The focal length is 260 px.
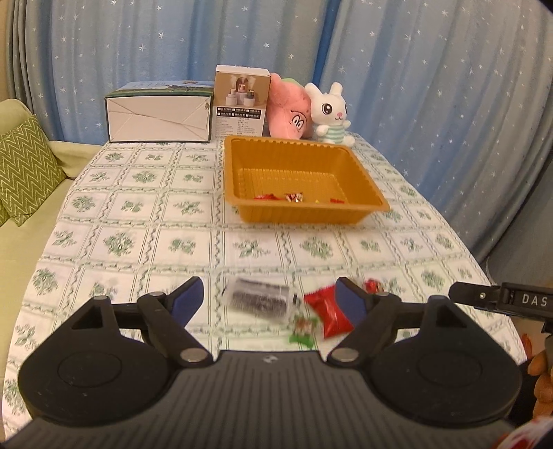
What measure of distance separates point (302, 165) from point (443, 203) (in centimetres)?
96.9

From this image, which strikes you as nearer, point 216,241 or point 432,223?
point 216,241

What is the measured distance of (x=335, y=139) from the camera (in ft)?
2.112

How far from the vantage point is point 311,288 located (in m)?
0.334

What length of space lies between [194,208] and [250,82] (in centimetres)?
34.0

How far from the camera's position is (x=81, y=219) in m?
0.347

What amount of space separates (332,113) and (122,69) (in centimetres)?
82.3

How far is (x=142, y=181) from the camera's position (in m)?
0.446

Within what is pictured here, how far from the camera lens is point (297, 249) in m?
0.385

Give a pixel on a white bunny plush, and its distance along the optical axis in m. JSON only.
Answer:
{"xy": [330, 111], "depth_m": 0.600}

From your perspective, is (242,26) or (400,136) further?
(400,136)

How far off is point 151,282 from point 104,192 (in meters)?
0.231

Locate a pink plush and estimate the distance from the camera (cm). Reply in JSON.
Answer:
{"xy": [289, 111], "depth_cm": 62.3}

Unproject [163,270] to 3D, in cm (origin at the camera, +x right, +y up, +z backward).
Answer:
(-14.1, -6.8, -31.6)

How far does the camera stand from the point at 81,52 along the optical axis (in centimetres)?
71.2

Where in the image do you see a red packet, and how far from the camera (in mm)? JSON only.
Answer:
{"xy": [328, 311], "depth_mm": 277}

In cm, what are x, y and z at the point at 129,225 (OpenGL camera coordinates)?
(-22.1, -1.1, -36.2)

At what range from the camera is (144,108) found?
1.706 feet

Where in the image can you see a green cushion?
[28, 169]

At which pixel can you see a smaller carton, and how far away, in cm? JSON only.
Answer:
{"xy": [242, 104], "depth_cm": 58.0}

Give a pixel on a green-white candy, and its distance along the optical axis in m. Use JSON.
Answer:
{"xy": [304, 328], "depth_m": 0.272}

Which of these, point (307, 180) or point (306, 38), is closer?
point (307, 180)

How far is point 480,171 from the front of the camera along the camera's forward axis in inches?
35.17
